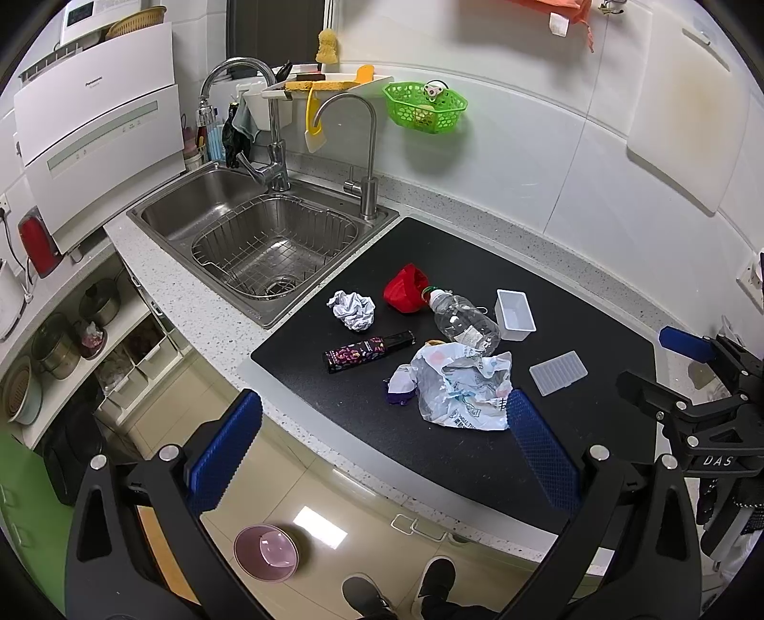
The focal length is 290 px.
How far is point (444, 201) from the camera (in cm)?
61.1
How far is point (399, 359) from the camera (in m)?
0.390
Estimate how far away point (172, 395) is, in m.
1.093
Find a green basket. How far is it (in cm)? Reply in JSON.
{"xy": [409, 106], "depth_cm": 41.6}
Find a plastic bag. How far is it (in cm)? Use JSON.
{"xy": [465, 388], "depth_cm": 32.0}
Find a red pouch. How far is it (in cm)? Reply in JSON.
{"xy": [404, 289], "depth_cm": 41.6}
